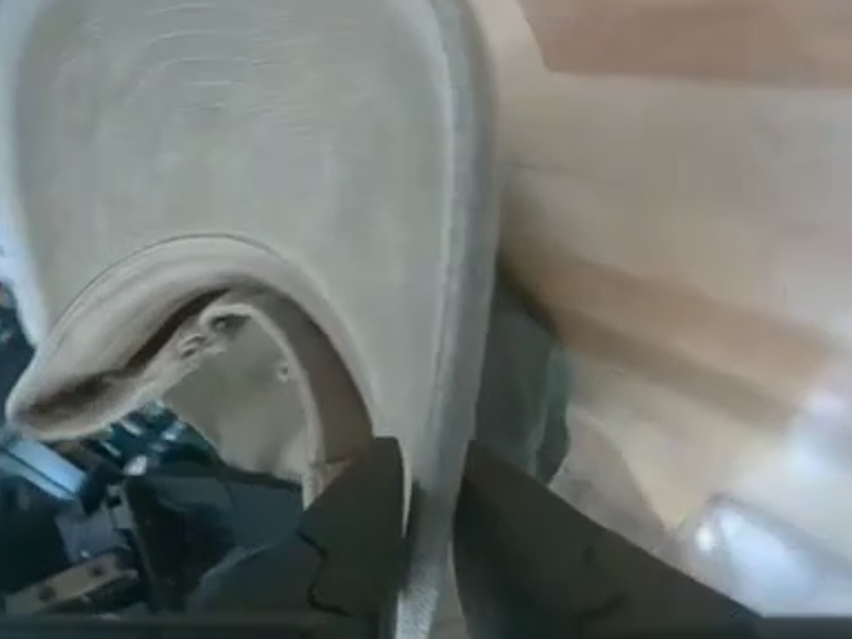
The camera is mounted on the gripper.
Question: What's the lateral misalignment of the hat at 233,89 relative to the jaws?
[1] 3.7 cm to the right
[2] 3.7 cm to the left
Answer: [2] 3.7 cm to the left

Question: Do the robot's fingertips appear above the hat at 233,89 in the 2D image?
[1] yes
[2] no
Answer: [2] no

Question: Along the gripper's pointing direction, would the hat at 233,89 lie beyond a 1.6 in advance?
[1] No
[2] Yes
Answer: [2] Yes

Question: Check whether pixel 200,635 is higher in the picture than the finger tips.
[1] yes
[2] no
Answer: [2] no

